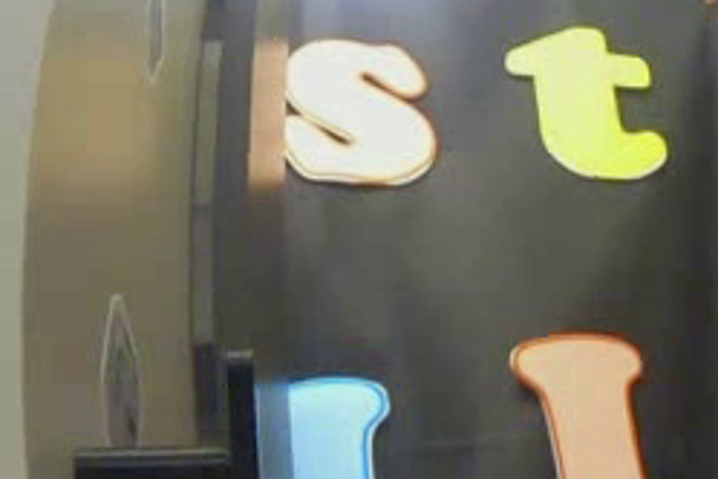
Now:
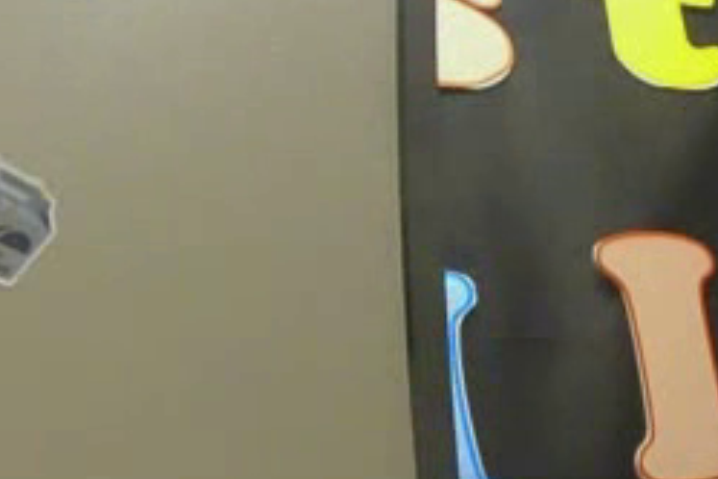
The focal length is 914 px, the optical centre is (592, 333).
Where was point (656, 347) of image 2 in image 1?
[577, 453]
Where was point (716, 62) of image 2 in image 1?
[650, 147]
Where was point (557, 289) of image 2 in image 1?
[474, 396]
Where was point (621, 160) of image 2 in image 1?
[546, 256]
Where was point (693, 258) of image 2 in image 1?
[620, 359]
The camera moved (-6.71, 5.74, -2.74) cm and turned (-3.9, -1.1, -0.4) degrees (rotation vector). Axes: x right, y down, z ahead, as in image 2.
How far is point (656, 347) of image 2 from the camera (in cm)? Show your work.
In image 1: (577, 453)
Lens distortion: too large to triangulate
Depth by eye ≈ 99.7 cm
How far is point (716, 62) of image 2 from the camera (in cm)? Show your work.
In image 1: (650, 147)
Lens distortion: too large to triangulate
Depth by eye ≈ 119.0 cm
